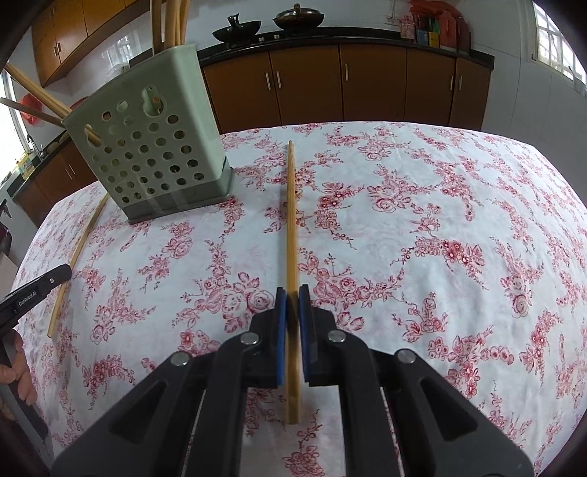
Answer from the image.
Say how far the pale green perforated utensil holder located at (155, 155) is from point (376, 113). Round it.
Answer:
55 inches.
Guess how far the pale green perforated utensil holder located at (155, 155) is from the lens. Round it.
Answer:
6 inches.
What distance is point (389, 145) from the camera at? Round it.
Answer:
9 inches.
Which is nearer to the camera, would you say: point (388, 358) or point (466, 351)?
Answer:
Point (388, 358).
